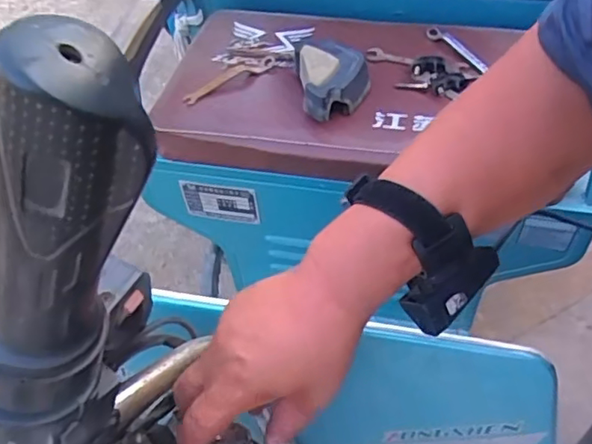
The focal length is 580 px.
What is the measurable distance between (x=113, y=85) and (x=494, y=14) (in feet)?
3.10

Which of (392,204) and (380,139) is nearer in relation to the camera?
(392,204)

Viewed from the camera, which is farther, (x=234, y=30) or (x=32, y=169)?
(x=234, y=30)

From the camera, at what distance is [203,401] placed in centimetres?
35.1

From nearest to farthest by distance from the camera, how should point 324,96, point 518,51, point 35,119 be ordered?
point 35,119 < point 518,51 < point 324,96

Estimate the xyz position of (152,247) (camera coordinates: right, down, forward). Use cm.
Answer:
(-36.2, 6.4, 149.4)

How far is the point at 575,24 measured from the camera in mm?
307

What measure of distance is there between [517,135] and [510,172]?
22mm

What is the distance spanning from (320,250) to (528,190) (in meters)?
0.13

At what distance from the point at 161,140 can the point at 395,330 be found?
0.51m

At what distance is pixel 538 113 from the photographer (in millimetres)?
332

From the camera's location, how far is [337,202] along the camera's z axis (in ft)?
2.81

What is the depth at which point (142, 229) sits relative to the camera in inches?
59.92

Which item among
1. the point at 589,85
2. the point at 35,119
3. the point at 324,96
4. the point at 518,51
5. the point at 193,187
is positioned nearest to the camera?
the point at 35,119

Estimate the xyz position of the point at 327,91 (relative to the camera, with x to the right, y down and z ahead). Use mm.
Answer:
(43, -174, 774)

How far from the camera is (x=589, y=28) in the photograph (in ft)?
0.95

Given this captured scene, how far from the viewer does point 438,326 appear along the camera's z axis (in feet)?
1.27

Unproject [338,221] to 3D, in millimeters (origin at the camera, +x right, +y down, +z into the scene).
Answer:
(29, 0, 379)

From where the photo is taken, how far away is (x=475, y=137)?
34.1cm

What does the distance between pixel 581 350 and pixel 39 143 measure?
133.8 centimetres

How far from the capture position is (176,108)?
0.85 m

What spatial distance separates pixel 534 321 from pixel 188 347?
105.3 centimetres
